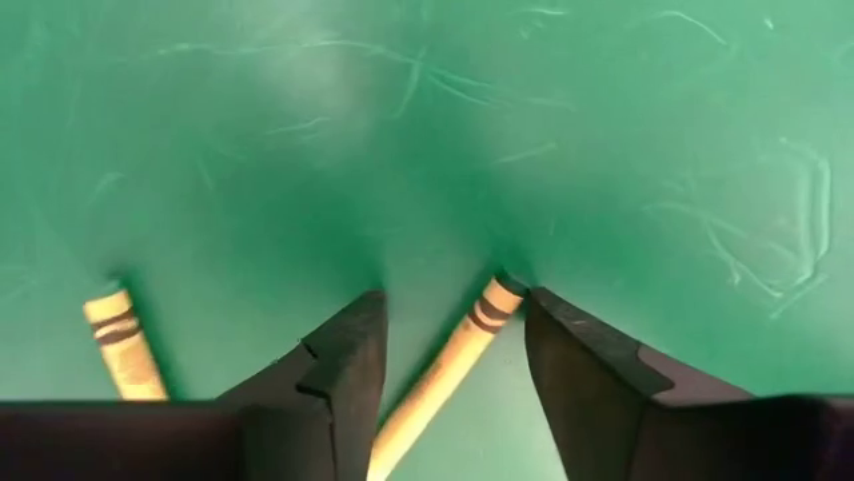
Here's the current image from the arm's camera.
The planar move that aligns the end effector with the yellow-green paper-wrapped crayon is 88 mm to the left and 0 mm down.
